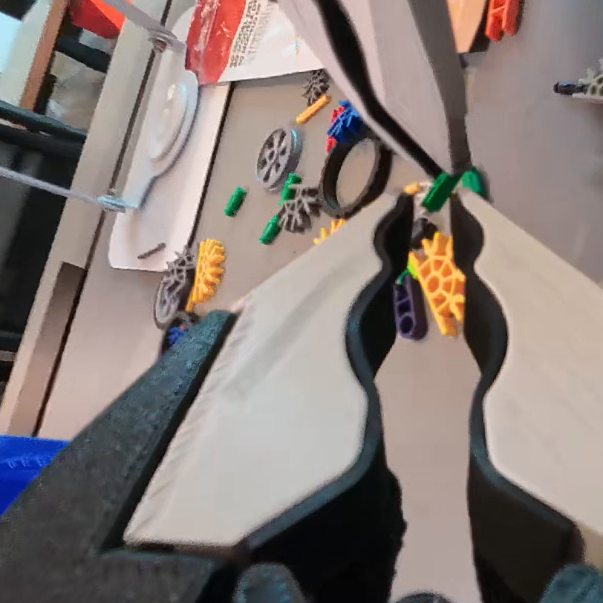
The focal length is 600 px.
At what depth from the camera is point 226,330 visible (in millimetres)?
97

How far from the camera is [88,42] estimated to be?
16.750 feet

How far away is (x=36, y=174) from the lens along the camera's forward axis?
58.93 inches

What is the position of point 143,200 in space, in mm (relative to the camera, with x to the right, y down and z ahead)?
(-113, -81, 497)

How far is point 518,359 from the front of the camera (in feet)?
0.268

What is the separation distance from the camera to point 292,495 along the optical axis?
0.071 metres

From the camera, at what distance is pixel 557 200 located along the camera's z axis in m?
0.172

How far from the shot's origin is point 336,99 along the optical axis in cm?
29.8

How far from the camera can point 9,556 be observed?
0.072m

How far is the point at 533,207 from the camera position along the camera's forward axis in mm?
180

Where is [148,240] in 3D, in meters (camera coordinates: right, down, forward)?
(-0.103, -0.048, 0.472)
